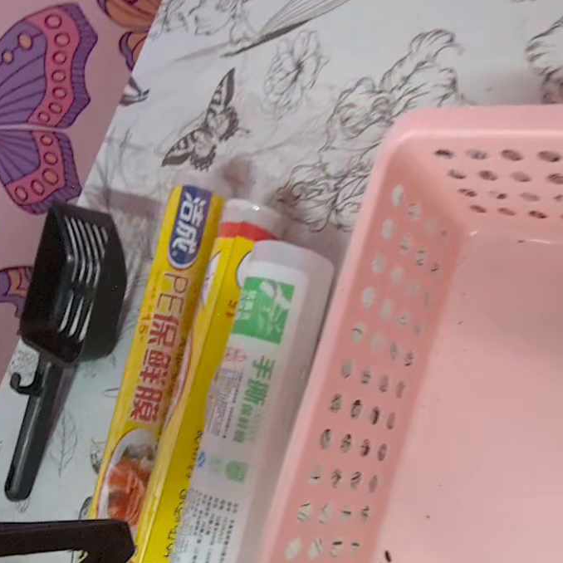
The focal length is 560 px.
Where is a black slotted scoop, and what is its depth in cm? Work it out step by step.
Pixel: (70, 322)
Endpoints: (26, 497), (97, 212)
Apparent size = sqrt((97 - 26)^2 + (497 - 212)^2) = 294 px
Real size ≈ 21.6 cm
Distance = focal length * real size / apparent size = 560 * 21.6 / 294 = 41.1 cm
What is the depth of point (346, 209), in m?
0.348
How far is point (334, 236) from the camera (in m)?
0.350
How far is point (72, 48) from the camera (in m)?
0.543
